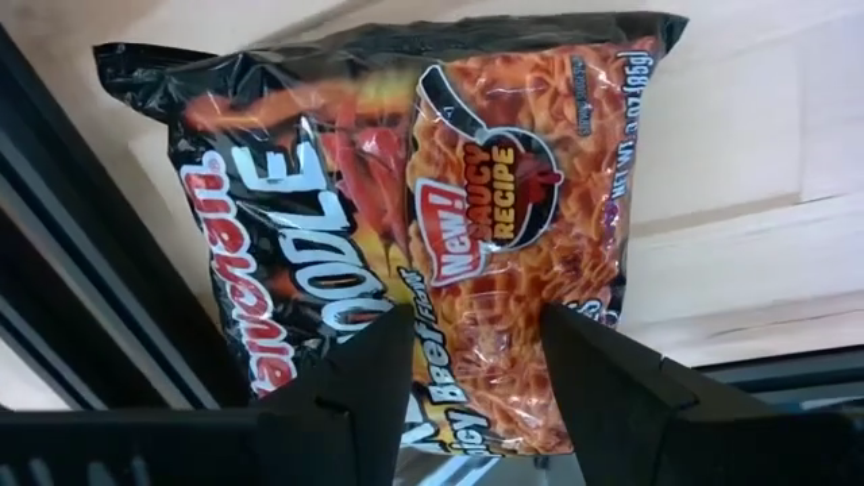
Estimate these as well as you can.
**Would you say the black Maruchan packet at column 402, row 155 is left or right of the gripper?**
left

